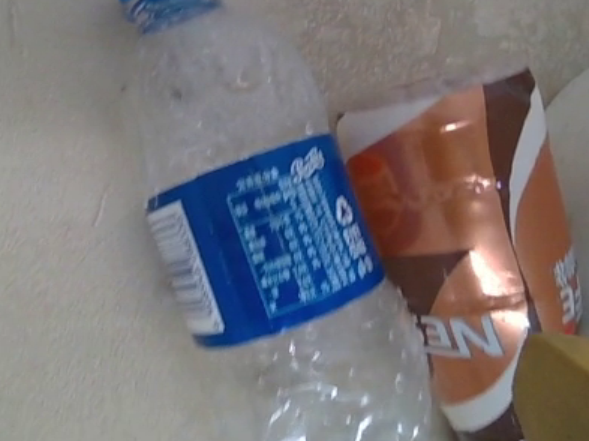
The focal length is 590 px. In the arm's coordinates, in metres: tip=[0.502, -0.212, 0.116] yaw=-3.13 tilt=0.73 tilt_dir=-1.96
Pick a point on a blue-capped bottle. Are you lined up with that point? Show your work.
Blue-capped bottle: pixel (267, 252)
Where the gripper would land if it went straight down: (127, 318)
Gap right in the image ≈ 0.022 m
Gap up in the image ≈ 0.019 m
Image right, in the arm's axes = (cos(yaw), sin(yaw)) = (cos(-3.13), sin(-3.13)) = (-1.000, -0.012)
Image up, in the arm's axes = (-sin(yaw), cos(yaw)) = (0.012, -1.000)
Move = gap right × image right + gap up × image up = 0.022 × (-1.000, -0.012) + 0.019 × (0.012, -1.000) = (-0.022, -0.019) m
New position = tip + move = (0.502, -0.212) + (-0.022, -0.019) = (0.480, -0.231) m
Length of the move = √((-0.022)² + (-0.019)²) = 0.029 m
Lined up (within 0.02 m)? 0.029 ≥ 0.02, so no
